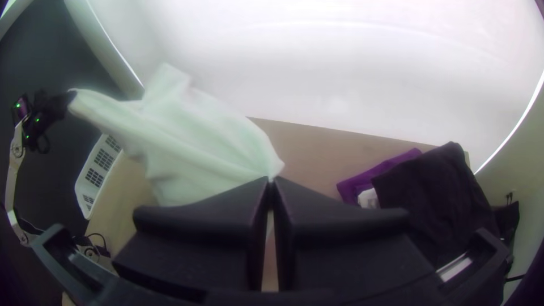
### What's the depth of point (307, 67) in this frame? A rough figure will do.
I'd say 20 inches.

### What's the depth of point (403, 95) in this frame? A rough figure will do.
I'd say 17 inches.

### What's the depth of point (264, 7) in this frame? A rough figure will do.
I'd say 16 inches.

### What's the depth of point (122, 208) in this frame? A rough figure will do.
I'd say 19 inches.

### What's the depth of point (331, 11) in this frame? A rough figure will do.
I'd say 14 inches.

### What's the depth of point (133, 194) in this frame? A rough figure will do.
I'd say 20 inches.

